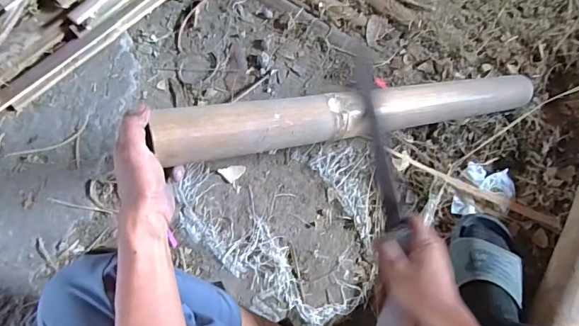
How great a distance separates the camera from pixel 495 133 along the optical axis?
29.83 inches

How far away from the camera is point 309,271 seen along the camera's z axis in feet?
2.217

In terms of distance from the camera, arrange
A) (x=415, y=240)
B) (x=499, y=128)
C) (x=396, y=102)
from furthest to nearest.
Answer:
(x=499, y=128) > (x=396, y=102) > (x=415, y=240)

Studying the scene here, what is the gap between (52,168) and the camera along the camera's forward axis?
702 millimetres

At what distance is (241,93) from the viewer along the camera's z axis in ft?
2.659

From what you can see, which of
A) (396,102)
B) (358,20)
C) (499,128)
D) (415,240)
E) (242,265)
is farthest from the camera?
(358,20)

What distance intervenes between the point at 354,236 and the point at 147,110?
1.384ft

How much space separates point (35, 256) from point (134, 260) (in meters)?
0.382

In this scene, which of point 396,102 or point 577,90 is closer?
point 396,102

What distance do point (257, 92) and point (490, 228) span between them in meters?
0.496

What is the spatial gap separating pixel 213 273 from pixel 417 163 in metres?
0.416

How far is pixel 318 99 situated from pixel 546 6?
0.647 meters

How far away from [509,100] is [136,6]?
29.00 inches

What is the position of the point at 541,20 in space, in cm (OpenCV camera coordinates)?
(52.5, -29.6, 83.3)

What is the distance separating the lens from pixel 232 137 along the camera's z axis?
477 millimetres

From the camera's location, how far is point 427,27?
0.849 meters

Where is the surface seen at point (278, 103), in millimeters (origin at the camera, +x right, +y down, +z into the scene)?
(-14, -78, 520)

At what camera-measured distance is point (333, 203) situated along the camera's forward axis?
720 millimetres

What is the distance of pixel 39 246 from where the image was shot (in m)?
0.666

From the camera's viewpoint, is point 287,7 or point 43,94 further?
point 287,7

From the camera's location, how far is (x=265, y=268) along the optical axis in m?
0.671

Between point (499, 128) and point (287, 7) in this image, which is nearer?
point (499, 128)

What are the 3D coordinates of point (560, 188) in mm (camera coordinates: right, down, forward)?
(480, 46, 707)
